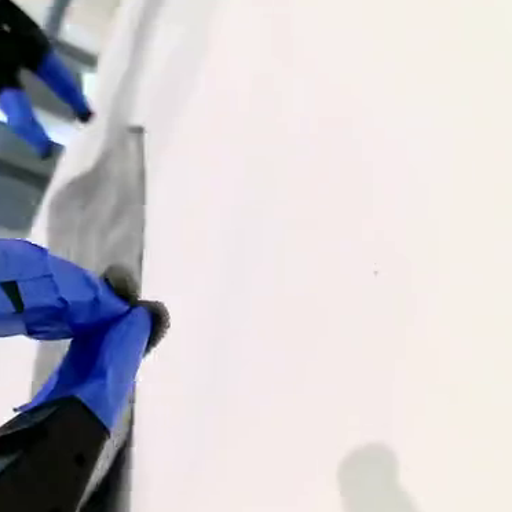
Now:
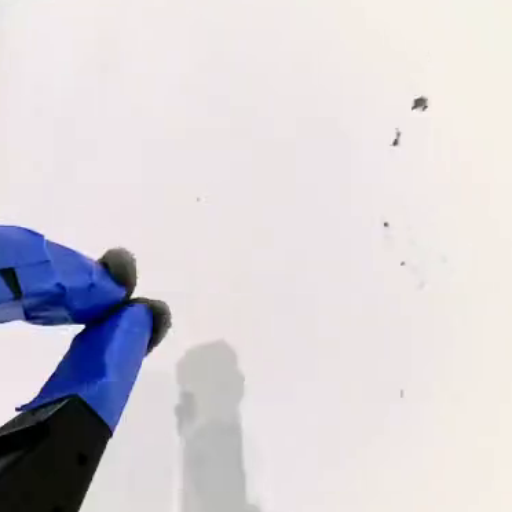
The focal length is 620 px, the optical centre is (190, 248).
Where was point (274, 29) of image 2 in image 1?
[425, 88]
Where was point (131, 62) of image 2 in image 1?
[286, 168]
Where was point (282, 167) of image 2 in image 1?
[474, 209]
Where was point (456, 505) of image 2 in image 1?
out of view
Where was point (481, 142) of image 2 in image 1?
out of view
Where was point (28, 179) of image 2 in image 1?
[208, 302]
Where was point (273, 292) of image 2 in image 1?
[502, 341]
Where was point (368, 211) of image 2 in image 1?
out of view
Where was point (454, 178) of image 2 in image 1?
out of view
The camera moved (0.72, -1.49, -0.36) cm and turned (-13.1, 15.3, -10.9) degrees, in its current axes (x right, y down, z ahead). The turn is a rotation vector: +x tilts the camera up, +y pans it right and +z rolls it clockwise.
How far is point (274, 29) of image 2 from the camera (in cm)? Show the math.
Same point in image 1: (425, 88)
Lens distortion: small
With the camera's turn undone = (425, 88) rotated by (13.1, -15.3, 10.9) degrees = (300, -24)
Shift in y = -24 − 29 = -53 px
Pixels from centre = -24 − 248 = -272 px
Depth = (focal length × move down − pixels from centre × move ahead) ÷ shift = (620 × (-1.49) − (-272) × (-0.36)) ÷ (-53) = (-923.8 − 97.92) ÷ (-53) = -1021.72 ÷ (-53) = 19.3 cm
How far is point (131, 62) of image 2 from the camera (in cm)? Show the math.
Same point in image 1: (286, 168)
Lens distortion: small
With the camera's turn undone = (286, 168) rotated by (13.1, -15.3, 10.9) degrees = (148, 23)
Shift in y = 23 − 62 = -39 px
Pixels from centre = 23 − 248 = -225 px
Depth = (focal length × move down − pixels from centre × move ahead) ÷ shift = (620 × (-1.49) − (-225) × (-0.36)) ÷ (-39) = (-923.8 − 81) ÷ (-39) = -1004.8 ÷ (-39) = 25.8 cm
